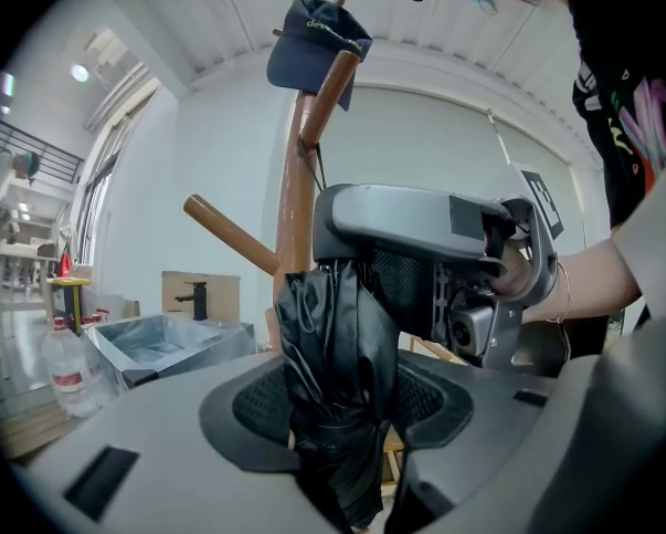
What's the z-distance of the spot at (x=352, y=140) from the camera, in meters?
Its depth is about 1.003 m.

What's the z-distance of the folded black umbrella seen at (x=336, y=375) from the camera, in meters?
Its depth is about 0.080 m.

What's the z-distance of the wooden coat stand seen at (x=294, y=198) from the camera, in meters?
Its depth is about 0.140 m.

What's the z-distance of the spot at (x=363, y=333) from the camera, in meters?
Its depth is about 0.080 m.

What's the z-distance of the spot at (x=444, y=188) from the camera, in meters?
Its depth is about 0.930 m.

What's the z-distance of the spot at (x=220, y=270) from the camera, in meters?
Its depth is about 0.752 m.

